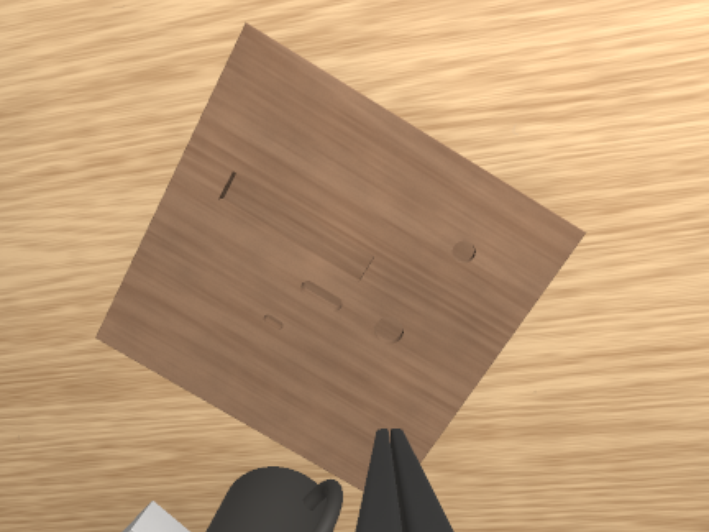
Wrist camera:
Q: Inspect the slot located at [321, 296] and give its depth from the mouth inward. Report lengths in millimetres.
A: 11 millimetres
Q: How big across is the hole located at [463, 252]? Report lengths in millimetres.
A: 12 millimetres
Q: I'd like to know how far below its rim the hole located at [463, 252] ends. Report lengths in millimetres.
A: 6 millimetres
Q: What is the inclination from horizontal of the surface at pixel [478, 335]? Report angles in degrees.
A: 0 degrees
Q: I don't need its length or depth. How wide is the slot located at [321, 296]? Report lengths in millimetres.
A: 8 millimetres
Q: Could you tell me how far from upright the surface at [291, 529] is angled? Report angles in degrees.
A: 0 degrees
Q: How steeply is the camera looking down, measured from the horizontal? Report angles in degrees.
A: 77 degrees
